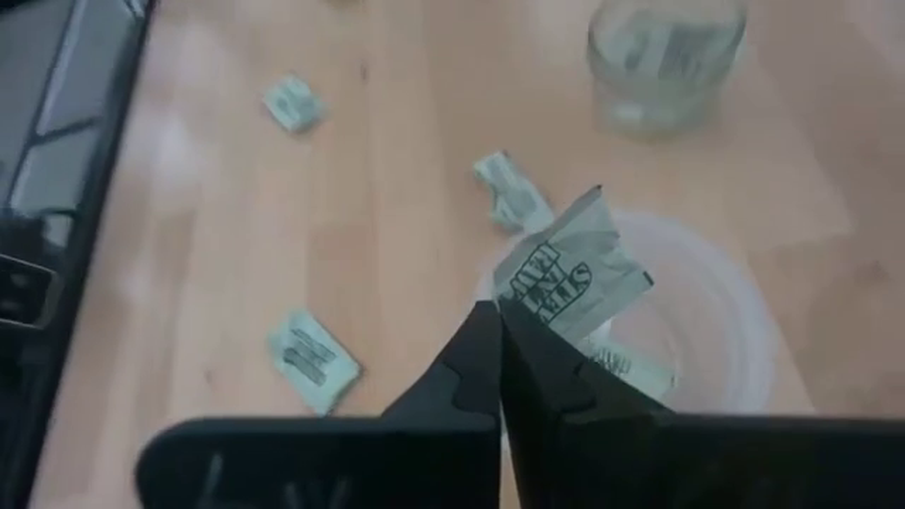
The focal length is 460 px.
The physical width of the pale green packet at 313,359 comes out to 33 millimetres.
